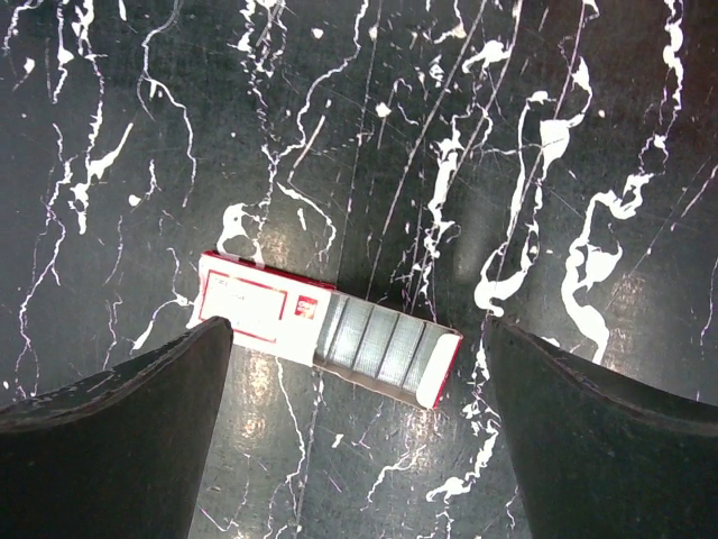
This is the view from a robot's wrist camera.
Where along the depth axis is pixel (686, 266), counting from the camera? Looks like 198 mm.
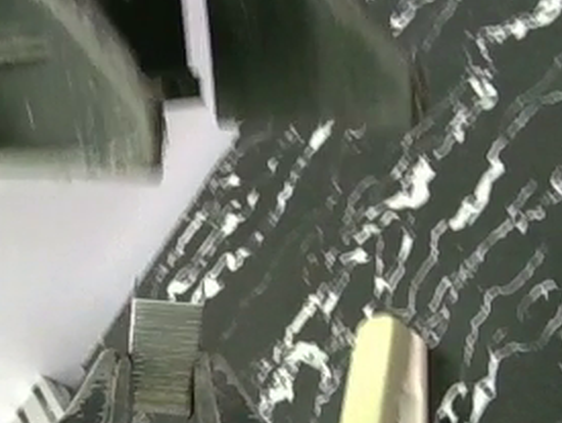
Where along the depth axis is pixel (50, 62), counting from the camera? Looks like 150 mm.
